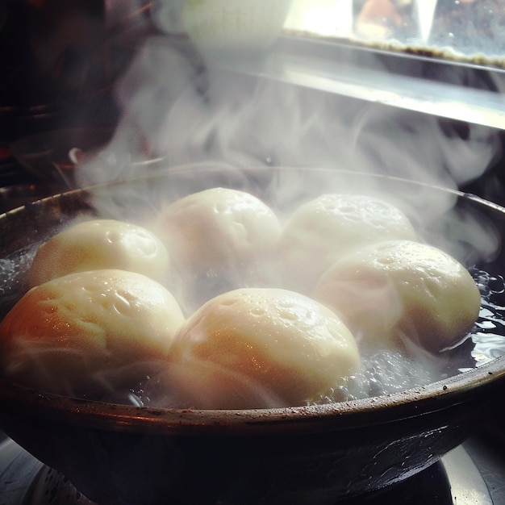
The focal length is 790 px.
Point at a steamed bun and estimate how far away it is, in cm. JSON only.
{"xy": [260, 351], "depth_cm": 34.7}
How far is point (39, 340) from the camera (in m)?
0.36
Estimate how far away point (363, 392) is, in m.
0.36
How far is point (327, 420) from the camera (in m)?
0.29
